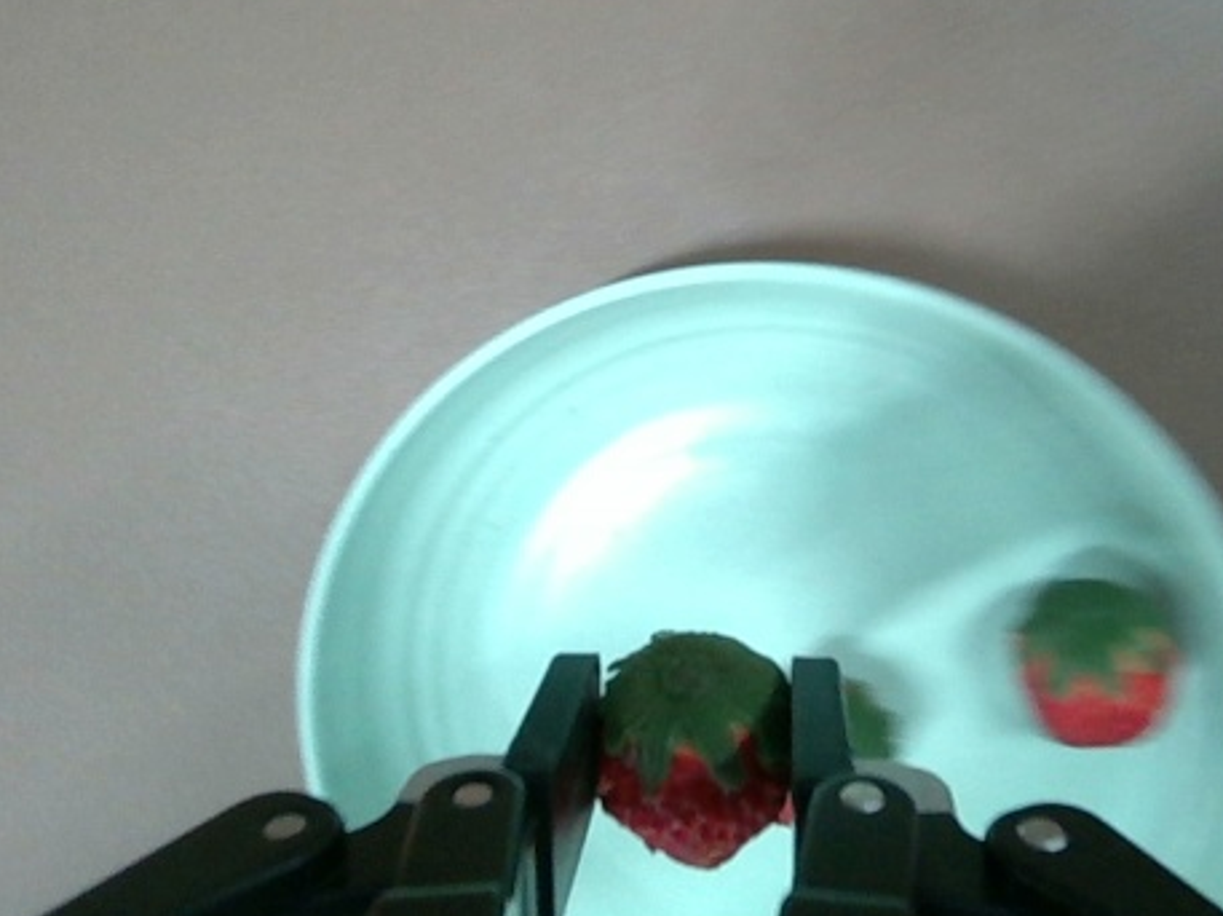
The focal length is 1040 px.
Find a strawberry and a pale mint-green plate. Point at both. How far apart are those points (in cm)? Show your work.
Strawberry: at (689, 786), depth ≈ 14.4 cm
Pale mint-green plate: at (694, 421), depth ≈ 21.7 cm
Gap across the image ≈ 4.7 cm
Depth gap = 21.7 - 14.4 = 7.3 cm
Distance = √(gap across the image² + depth gap²) = √(4.7² + 7.3²) = 8.7 cm
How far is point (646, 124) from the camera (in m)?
0.216
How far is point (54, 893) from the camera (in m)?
0.264
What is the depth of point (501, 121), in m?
0.219
